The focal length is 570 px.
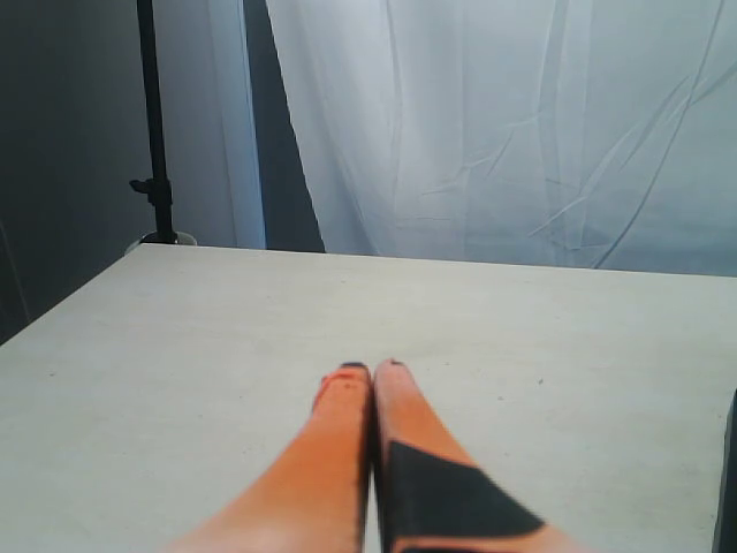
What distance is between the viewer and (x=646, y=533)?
0.35 m

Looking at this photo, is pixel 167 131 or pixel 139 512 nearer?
pixel 139 512

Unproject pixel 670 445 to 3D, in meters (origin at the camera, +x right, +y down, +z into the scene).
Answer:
(0.222, 0.142, 0.418)

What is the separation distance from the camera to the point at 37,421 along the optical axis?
452 mm

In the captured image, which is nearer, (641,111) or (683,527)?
(683,527)

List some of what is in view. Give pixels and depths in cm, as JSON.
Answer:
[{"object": "black stand", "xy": [151, 115], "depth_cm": 75.8}, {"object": "white curtain", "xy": [518, 128], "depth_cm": 76.0}]

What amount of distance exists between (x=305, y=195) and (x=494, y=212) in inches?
12.44

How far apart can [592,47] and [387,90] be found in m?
0.26

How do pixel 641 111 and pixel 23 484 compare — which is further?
pixel 641 111

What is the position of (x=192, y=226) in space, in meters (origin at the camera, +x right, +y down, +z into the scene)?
(-0.312, -0.044, 1.023)

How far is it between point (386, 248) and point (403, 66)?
267 millimetres

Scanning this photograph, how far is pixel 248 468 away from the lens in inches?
15.84

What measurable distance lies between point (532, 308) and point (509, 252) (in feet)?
0.74

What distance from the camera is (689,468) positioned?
1.304ft

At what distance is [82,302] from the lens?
633 mm

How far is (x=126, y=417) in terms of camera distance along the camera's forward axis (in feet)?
1.49

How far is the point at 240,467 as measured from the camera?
403mm

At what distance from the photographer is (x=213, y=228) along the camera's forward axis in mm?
1010
